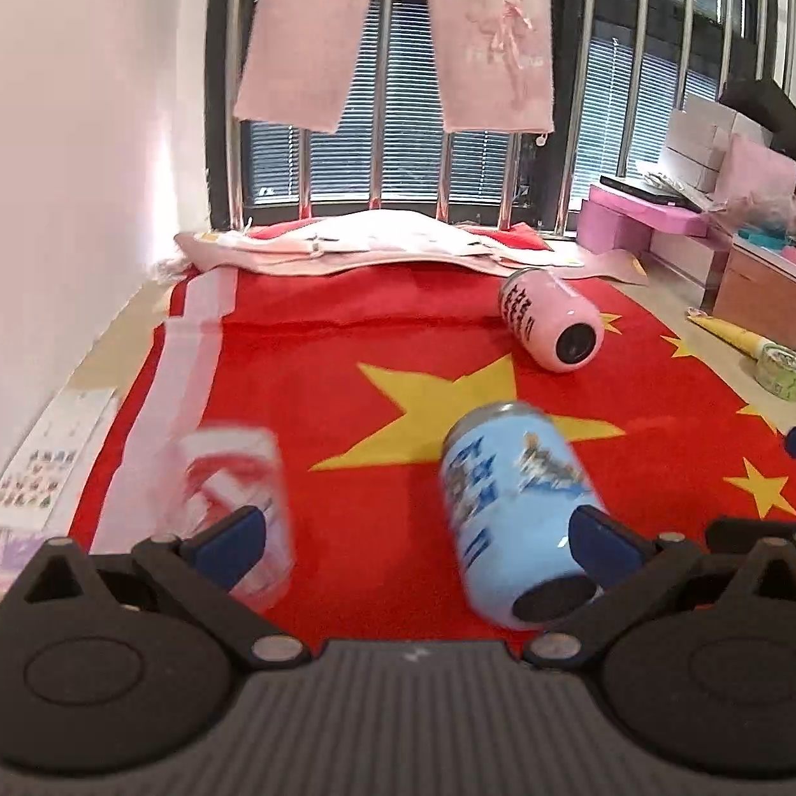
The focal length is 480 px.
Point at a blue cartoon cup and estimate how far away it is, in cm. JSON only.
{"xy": [514, 510], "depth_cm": 21.2}
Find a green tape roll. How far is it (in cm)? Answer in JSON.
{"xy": [785, 368], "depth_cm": 45.2}
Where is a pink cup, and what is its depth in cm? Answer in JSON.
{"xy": [552, 327], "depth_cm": 42.9}
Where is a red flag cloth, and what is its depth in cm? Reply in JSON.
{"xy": [357, 349], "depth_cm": 48.1}
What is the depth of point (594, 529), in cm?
12.1
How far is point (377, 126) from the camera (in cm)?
75.2
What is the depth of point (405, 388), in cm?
42.3
